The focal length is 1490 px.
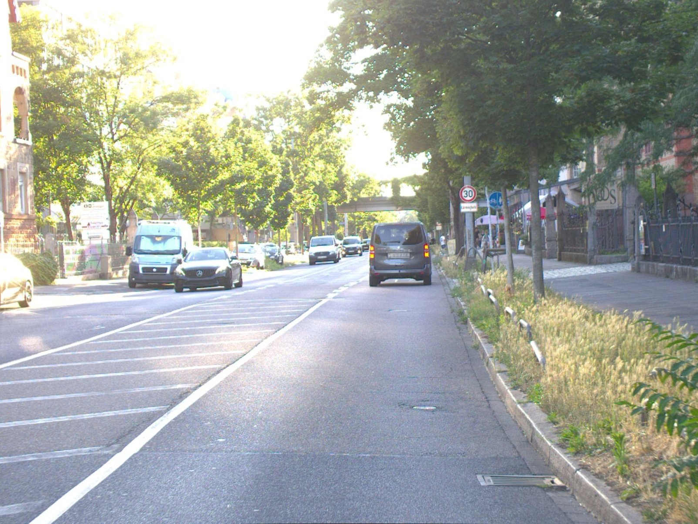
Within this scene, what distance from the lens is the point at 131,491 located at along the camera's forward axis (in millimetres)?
9071

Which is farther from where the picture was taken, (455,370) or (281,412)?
(455,370)

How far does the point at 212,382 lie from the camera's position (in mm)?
15892

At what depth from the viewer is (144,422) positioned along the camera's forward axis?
1249 cm

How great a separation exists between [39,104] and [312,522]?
6434 centimetres

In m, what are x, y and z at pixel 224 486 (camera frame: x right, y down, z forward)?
(-0.79, 1.40, 9.44)

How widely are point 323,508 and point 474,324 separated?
55.9ft

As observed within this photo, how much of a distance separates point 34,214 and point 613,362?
5652 centimetres

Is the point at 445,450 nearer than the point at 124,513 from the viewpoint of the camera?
No

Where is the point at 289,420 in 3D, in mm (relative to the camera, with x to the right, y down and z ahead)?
(-501, 1334, 12664)

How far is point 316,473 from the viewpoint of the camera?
9.91m

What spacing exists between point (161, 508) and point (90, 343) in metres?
13.8

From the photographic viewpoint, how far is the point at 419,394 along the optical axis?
48.8ft

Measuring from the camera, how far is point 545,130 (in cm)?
2140

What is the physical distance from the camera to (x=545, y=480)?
984 centimetres

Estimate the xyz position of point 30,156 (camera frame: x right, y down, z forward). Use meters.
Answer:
(-14.48, -4.76, 67.92)

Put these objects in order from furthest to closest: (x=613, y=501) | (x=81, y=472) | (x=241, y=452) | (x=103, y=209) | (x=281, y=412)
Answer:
1. (x=103, y=209)
2. (x=281, y=412)
3. (x=241, y=452)
4. (x=81, y=472)
5. (x=613, y=501)

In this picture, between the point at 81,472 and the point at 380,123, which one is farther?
the point at 380,123

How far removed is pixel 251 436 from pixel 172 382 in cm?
446

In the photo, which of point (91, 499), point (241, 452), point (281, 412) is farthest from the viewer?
point (281, 412)

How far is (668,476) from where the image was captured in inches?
289

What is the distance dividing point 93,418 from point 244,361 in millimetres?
5698

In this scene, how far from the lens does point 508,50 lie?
21215 millimetres
